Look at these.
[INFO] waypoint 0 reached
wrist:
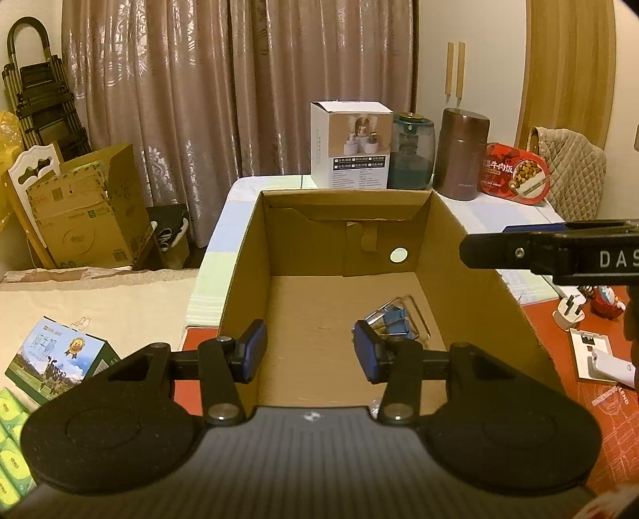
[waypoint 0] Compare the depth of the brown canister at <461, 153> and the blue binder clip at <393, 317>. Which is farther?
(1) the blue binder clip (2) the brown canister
(2) the brown canister
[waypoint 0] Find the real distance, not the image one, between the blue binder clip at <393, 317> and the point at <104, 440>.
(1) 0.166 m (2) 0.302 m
(2) 0.302 m
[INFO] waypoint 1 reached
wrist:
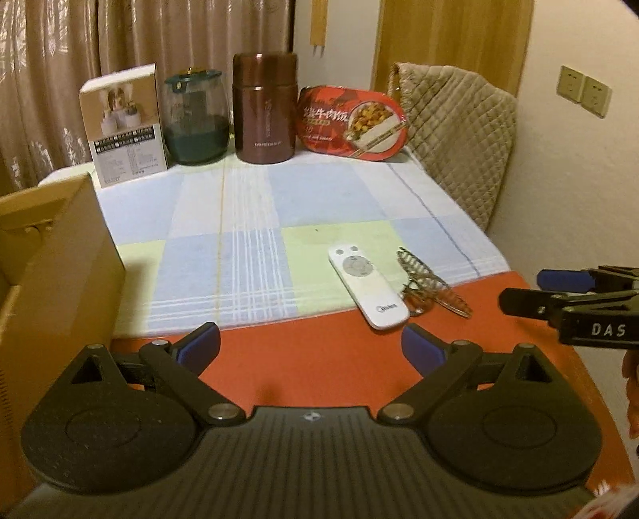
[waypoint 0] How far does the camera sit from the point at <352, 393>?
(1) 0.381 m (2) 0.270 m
(2) 0.270 m
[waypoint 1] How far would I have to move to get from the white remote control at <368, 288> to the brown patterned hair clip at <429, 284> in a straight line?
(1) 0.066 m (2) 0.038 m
(1) 0.066 m
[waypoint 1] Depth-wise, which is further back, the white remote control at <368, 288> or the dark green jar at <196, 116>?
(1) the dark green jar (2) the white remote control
(1) the dark green jar
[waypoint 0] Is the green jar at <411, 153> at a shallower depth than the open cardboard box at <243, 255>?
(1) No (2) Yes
(1) No
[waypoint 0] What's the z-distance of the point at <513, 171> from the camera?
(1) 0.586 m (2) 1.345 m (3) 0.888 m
(1) 0.586 m
